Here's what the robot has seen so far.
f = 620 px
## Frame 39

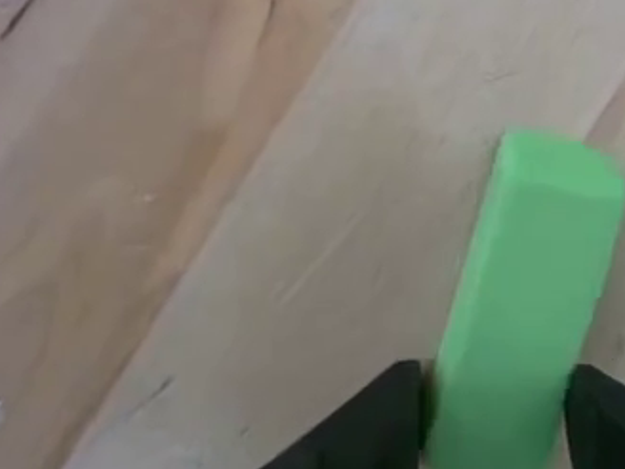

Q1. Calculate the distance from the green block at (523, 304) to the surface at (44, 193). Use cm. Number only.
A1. 7.5

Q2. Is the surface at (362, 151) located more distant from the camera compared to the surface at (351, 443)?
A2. Yes.

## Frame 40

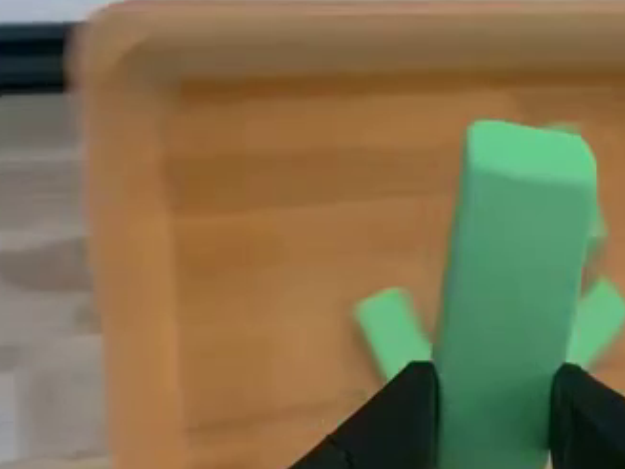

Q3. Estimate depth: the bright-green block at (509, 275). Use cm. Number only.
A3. 9.6

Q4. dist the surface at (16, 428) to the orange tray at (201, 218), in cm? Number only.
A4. 10.7

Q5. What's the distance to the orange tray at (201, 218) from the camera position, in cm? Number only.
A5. 27.2

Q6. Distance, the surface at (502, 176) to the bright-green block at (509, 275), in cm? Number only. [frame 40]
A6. 1.6

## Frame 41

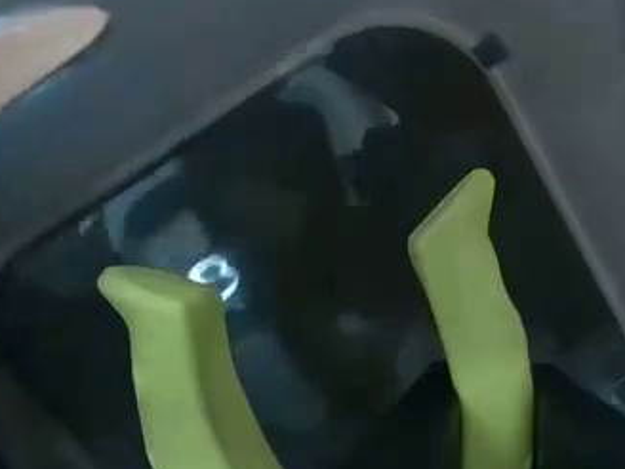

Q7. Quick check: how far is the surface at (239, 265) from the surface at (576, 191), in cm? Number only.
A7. 7.4

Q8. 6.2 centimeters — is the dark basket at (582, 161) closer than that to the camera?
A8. No.

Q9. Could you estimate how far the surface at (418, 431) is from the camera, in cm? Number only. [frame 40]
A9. 7.7

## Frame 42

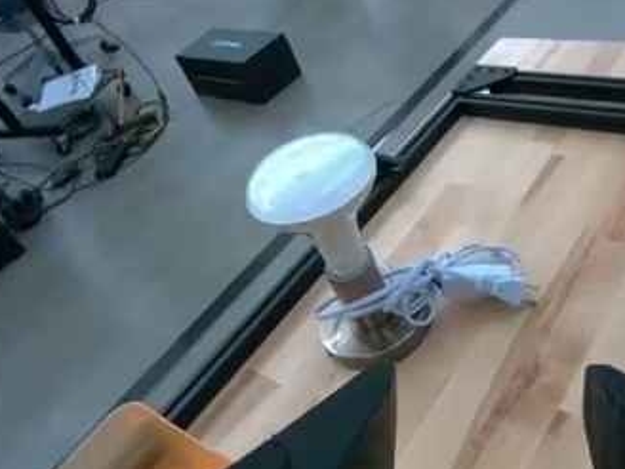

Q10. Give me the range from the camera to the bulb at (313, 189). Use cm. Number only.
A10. 42.8

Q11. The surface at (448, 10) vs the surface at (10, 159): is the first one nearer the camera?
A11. Yes.

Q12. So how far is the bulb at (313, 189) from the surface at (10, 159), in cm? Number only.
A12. 343.5

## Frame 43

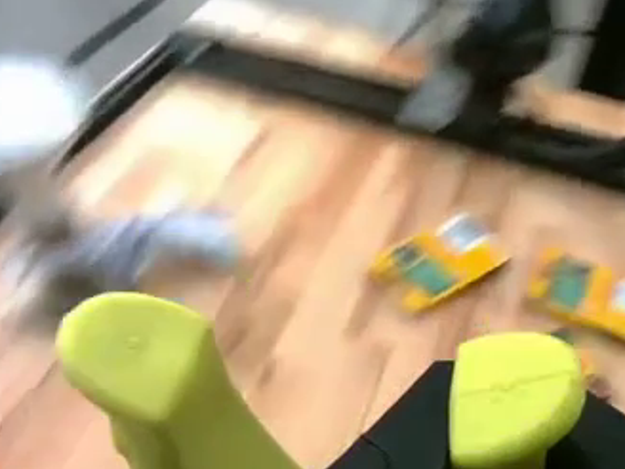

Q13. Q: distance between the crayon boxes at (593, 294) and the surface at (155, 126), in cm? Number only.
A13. 47.3

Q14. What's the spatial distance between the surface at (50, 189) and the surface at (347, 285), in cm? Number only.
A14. 23.3

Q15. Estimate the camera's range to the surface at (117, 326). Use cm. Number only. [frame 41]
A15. 15.3

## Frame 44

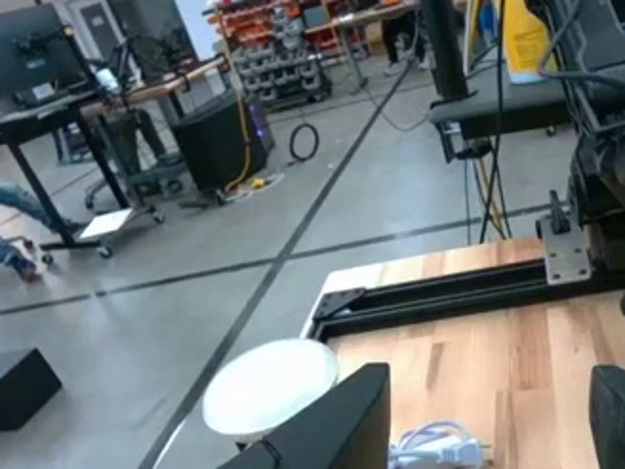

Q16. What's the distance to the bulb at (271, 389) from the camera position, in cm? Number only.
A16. 41.2

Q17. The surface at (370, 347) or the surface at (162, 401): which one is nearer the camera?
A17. surface at (370, 347)

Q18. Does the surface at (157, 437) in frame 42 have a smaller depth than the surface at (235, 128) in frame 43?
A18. Yes.

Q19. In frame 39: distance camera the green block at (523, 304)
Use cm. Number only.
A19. 9.0

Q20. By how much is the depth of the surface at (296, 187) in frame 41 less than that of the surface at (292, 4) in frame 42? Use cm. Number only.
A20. 367.3

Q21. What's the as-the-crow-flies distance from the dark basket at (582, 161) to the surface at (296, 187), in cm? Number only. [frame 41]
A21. 5.9

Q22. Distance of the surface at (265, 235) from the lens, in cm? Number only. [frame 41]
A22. 13.8

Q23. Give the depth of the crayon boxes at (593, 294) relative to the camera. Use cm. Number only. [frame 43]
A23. 51.7

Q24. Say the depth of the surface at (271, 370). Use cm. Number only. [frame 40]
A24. 26.2

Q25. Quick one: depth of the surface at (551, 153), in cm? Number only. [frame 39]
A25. 9.1

